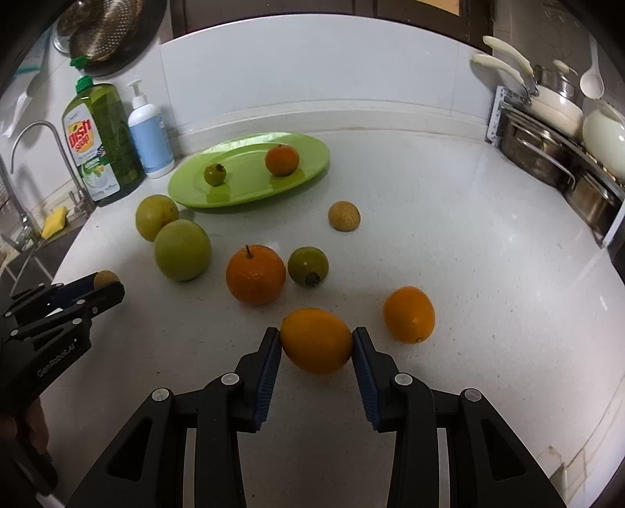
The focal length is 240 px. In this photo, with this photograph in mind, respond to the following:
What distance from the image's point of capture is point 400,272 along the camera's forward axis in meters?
0.180

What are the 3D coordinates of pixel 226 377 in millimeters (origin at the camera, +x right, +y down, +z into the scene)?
(-32, 39, 76)

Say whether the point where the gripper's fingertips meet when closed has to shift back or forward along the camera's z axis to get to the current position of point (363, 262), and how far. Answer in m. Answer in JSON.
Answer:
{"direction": "forward", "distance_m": 0.059}

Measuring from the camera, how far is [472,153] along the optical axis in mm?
370

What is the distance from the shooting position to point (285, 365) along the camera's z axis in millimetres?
136

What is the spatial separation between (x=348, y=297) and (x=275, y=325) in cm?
5.4

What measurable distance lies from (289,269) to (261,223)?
8.2 cm

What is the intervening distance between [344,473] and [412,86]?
0.581 metres

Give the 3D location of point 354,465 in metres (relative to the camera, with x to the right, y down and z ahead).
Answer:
(0.021, 0.104, 0.095)

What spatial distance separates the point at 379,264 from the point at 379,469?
0.146 m

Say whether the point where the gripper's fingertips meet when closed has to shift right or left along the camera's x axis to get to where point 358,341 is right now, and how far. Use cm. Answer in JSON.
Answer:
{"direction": "right", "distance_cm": 1.8}

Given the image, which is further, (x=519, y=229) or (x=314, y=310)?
(x=519, y=229)

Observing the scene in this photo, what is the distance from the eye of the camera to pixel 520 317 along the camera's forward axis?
14.4 centimetres

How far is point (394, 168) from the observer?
299 mm

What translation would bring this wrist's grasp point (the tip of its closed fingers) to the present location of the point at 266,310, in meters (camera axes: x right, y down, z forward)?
(-0.035, -0.008, 0.033)

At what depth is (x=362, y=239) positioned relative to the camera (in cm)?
20.6

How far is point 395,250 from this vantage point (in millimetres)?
196

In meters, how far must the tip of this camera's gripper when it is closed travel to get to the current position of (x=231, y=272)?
0.068

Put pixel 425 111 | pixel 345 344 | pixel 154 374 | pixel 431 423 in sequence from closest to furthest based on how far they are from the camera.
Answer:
pixel 431 423 → pixel 345 344 → pixel 154 374 → pixel 425 111

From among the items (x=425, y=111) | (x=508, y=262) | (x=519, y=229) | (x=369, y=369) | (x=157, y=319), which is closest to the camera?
(x=369, y=369)

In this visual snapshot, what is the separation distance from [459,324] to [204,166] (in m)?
0.369

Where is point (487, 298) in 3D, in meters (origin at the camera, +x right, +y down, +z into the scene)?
(0.139, 0.024, 0.159)

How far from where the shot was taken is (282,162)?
0.258 m

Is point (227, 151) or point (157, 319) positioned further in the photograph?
point (227, 151)

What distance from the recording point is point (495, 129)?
0.398m

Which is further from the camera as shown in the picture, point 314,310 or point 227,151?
point 227,151

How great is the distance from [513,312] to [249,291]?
207 mm
